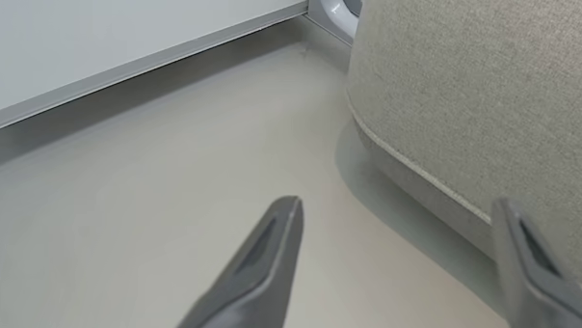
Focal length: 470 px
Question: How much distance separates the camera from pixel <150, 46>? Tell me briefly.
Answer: The distance from the camera to pixel <150, 46> is 591 mm.

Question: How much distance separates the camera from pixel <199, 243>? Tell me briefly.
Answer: The distance from the camera to pixel <199, 243> is 510 mm.

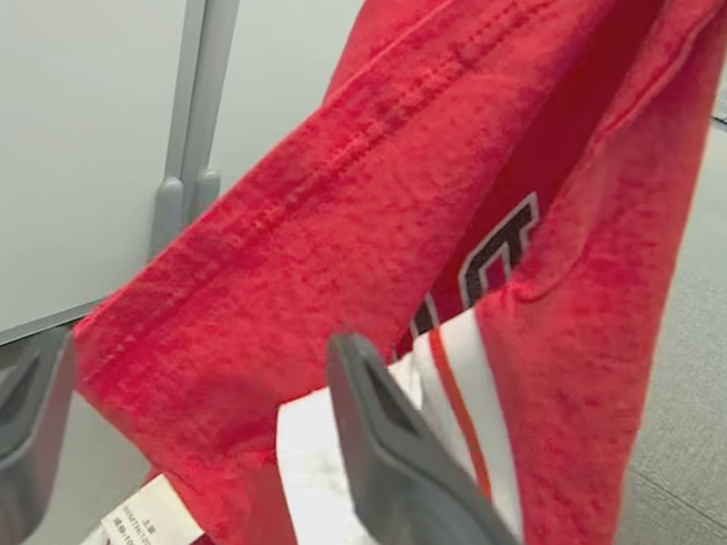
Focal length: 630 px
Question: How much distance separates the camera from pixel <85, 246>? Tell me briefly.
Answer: The distance from the camera to pixel <85, 246> is 731 mm.

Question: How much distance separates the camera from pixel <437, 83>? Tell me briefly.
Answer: The distance from the camera to pixel <437, 83> is 167 mm.

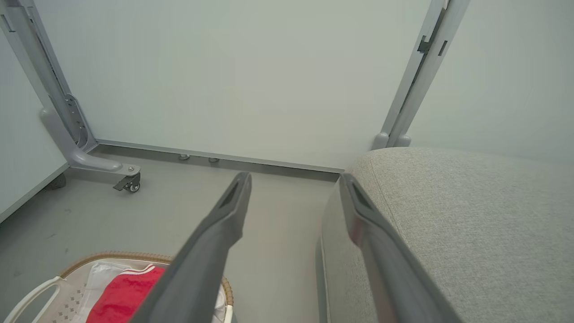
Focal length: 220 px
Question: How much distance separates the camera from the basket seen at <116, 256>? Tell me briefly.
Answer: The distance from the camera to the basket seen at <116, 256> is 384 mm.

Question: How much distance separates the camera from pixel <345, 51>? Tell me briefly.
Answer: The distance from the camera to pixel <345, 51> is 551 mm.

